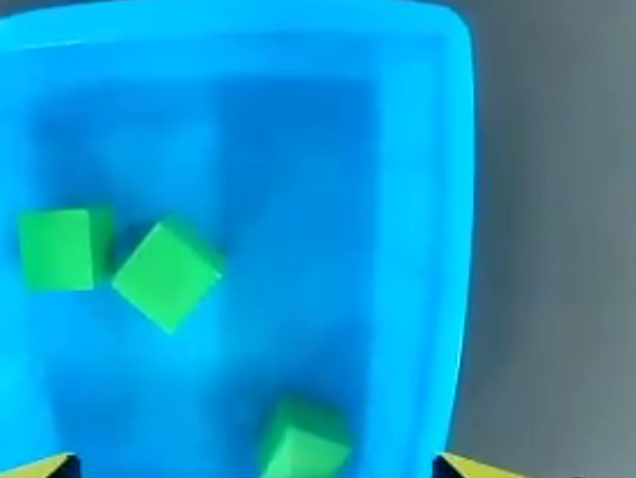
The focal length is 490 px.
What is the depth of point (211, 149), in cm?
18.5
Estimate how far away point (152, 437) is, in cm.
21.7
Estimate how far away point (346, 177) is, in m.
0.188
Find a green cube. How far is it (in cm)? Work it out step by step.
Location: (175, 268)
Endpoints: (138, 247), (199, 298)
Span in pixels = √((199 − 138)² + (298 − 247)²) = 80 px
Real span ≈ 2.8 cm
Depth = focal length × real span / span in pixels = 490 × 2.8 / 80 = 17.1 cm
